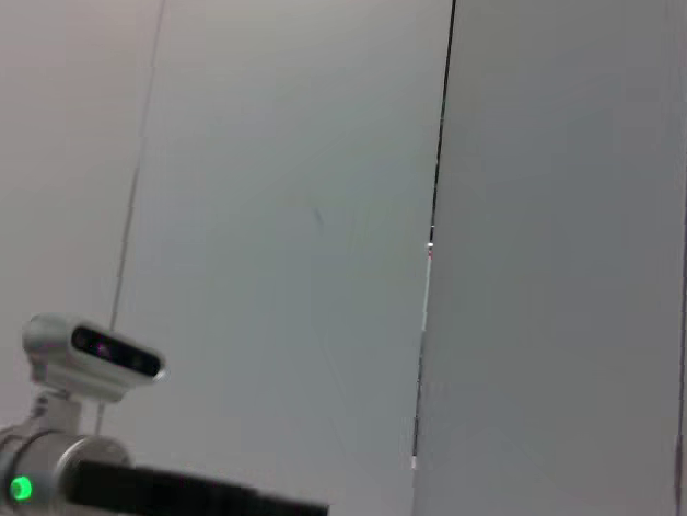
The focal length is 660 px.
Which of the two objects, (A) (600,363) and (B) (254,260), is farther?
(B) (254,260)

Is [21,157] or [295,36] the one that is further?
[295,36]

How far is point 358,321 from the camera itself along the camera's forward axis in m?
0.888

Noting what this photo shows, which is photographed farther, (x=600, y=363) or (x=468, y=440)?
(x=468, y=440)

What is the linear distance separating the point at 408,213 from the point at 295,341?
9.61 inches

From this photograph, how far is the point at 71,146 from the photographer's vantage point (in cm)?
74.0

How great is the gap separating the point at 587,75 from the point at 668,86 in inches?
4.26

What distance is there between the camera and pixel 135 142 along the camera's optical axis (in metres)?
0.771

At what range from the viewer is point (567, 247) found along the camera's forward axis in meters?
0.754

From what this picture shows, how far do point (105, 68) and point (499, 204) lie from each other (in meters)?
0.499

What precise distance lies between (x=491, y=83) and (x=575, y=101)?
0.148 m

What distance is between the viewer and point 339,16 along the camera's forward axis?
899 mm

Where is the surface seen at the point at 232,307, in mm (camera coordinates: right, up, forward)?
(-136, -60, 813)

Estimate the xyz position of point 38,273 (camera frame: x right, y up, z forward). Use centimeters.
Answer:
(-32.6, -1.6, 72.0)

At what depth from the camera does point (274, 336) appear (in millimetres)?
835

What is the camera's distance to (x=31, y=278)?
717 millimetres

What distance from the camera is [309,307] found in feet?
2.813

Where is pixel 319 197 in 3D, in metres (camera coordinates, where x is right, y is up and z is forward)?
(-0.031, 0.079, 0.873)

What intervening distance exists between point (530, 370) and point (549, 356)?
0.033m

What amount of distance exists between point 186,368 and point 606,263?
48.7cm

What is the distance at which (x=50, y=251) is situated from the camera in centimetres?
72.6

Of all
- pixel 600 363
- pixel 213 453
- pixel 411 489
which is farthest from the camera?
pixel 411 489

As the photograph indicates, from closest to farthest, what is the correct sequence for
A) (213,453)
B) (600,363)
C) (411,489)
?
(600,363), (213,453), (411,489)
